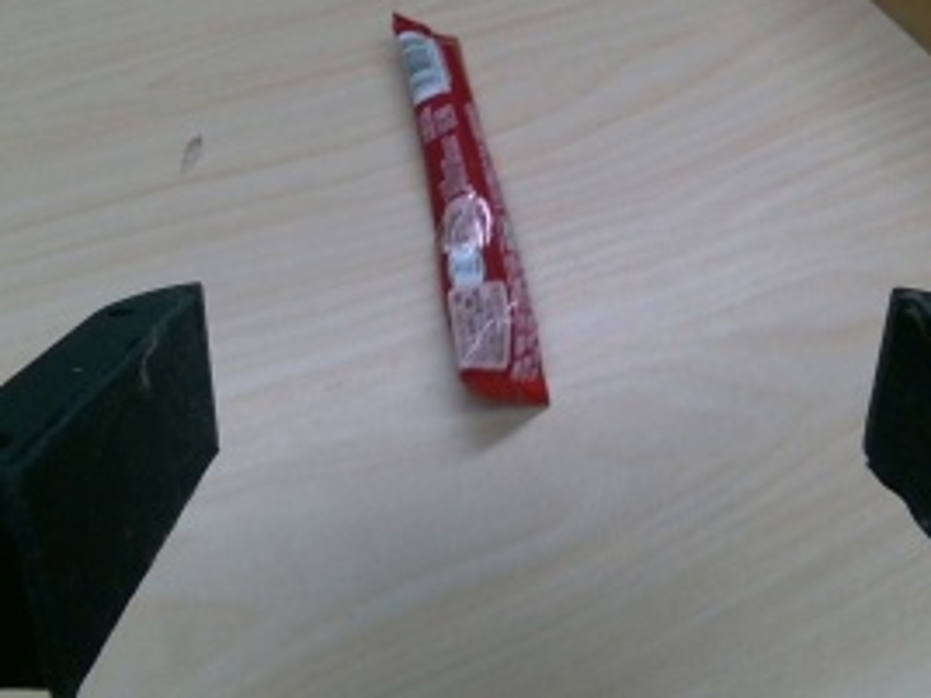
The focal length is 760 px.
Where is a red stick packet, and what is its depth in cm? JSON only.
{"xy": [484, 289], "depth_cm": 19.8}
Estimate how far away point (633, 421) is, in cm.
19.2
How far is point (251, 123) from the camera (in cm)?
25.5
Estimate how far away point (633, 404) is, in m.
0.19
